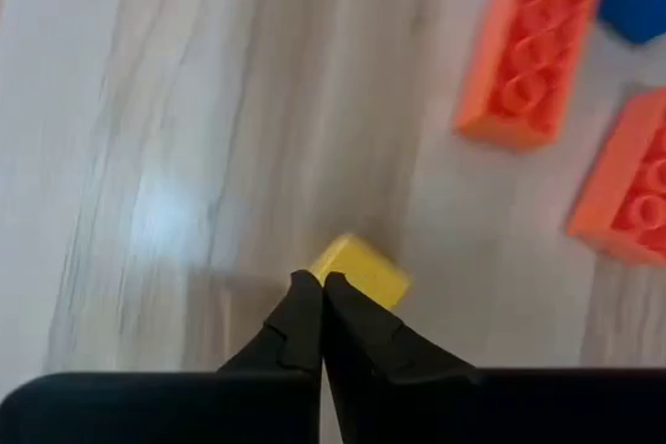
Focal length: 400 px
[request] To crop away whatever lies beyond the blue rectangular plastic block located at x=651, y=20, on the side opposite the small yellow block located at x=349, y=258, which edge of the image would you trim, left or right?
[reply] right
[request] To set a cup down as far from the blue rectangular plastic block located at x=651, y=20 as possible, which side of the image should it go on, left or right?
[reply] left
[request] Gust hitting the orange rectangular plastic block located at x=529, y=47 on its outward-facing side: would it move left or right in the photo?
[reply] left
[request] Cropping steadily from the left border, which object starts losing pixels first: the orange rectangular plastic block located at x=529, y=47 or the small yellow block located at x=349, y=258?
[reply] the small yellow block
